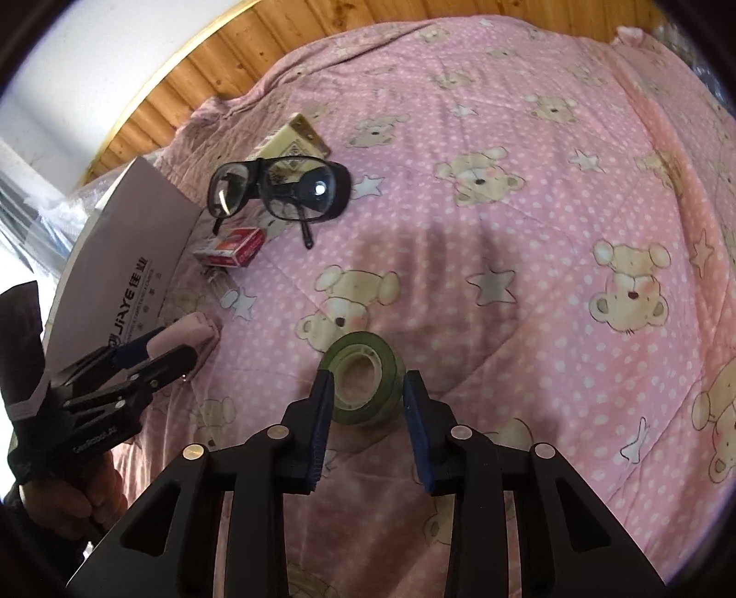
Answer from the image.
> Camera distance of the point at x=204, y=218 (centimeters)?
The depth is 29.7 centimeters.
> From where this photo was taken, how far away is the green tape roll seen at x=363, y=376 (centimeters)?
The depth is 13.9 centimeters.
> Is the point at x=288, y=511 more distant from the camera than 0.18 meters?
No.
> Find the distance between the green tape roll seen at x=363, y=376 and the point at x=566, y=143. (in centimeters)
My estimate is 22.7 centimeters.
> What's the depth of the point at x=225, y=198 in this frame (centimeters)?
It's about 22.9 centimeters away.
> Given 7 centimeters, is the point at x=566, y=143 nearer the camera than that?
No.
